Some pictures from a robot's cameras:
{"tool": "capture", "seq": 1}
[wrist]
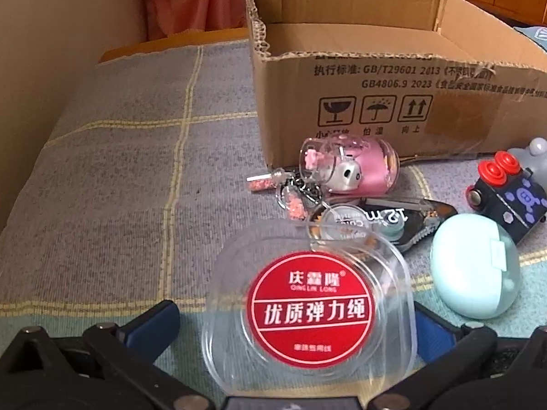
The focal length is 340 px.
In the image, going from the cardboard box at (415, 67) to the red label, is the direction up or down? down
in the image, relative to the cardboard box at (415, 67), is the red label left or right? left
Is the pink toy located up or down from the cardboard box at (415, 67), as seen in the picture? down
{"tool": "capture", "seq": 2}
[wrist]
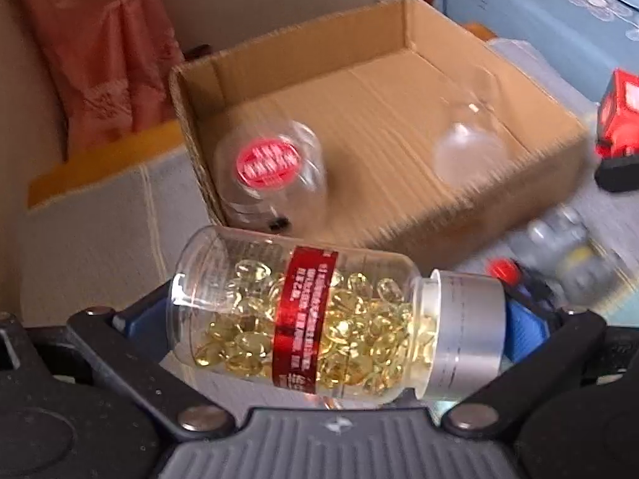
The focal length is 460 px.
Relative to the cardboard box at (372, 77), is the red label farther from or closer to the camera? closer
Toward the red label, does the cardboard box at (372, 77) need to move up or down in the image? down
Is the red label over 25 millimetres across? nope
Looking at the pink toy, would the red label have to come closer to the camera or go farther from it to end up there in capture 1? farther
